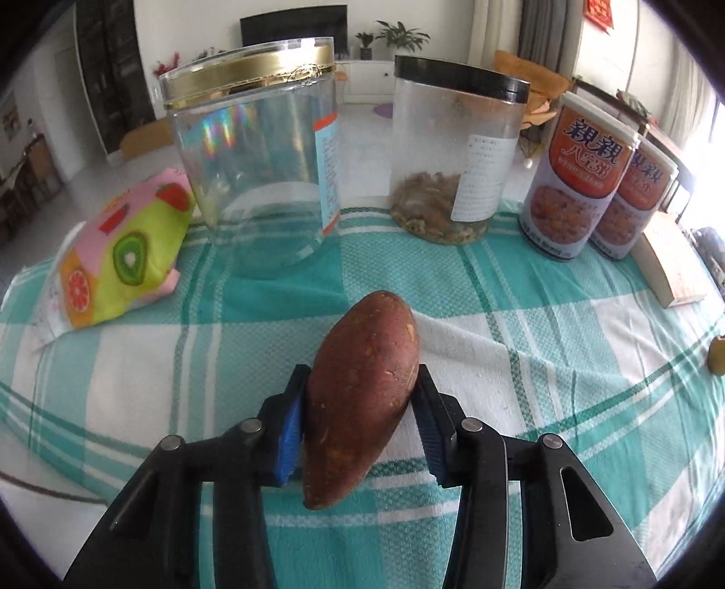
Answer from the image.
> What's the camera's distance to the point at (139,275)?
About 13.0 centimetres
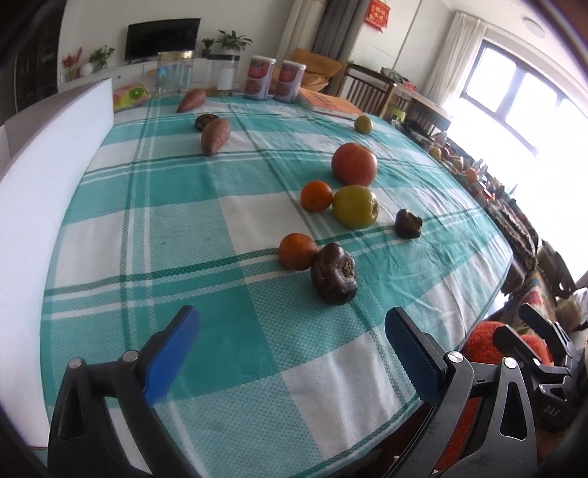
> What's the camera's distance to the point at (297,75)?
About 47.8 centimetres
